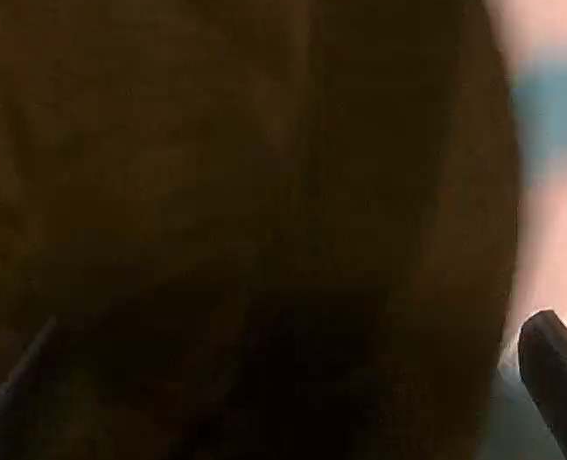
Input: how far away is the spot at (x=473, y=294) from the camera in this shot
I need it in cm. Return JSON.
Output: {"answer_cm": 15.8}
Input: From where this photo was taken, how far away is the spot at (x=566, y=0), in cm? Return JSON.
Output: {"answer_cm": 18.9}
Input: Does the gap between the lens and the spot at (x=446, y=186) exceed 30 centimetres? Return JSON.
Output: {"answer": false}
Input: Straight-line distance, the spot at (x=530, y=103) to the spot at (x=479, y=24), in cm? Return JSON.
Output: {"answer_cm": 4.2}
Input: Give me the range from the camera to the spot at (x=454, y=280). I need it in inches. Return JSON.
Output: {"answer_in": 6.3}
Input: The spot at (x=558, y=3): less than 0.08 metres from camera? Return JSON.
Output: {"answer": false}
